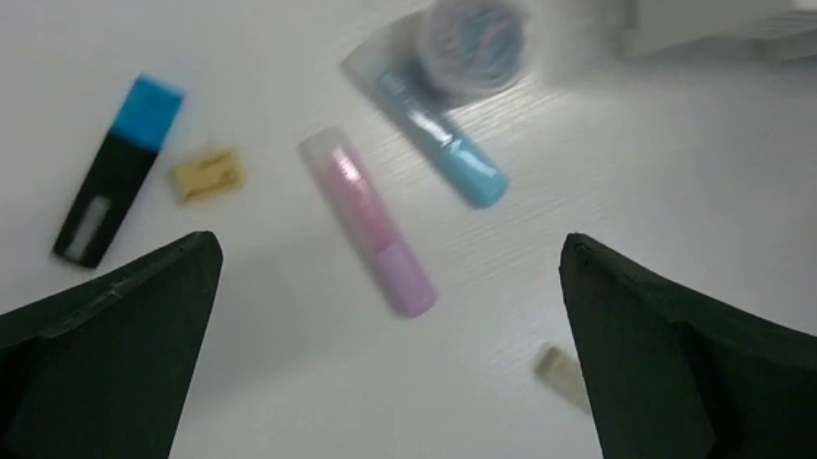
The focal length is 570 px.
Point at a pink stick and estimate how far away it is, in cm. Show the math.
Pixel: (369, 219)
Edge pixels: (316, 135), (419, 313)
Size in pixels = √((419 - 316)² + (313 - 135)²) = 206 px
Physical size ≈ 11.8 cm
Depth = focal length · physical size / size in pixels = 570 · 11.8 / 206 = 32.7 cm
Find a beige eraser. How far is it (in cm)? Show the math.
Pixel: (207, 175)
Edge pixels: (172, 187), (239, 165)
Size in pixels = √((239 - 172)² + (187 - 165)²) = 71 px
Physical size ≈ 3.7 cm
Depth = focal length · physical size / size in pixels = 570 · 3.7 / 71 = 29.7 cm
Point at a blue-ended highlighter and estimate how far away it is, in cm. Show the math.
Pixel: (117, 171)
Edge pixels: (72, 263), (162, 84)
Size in pixels = √((162 - 72)² + (263 - 84)²) = 200 px
Physical size ≈ 10.3 cm
Depth = focal length · physical size / size in pixels = 570 · 10.3 / 200 = 29.4 cm
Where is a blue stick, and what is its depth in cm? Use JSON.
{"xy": [442, 137], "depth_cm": 32.4}
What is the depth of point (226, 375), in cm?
31.6
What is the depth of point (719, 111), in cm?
36.9
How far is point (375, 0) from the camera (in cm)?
32.6
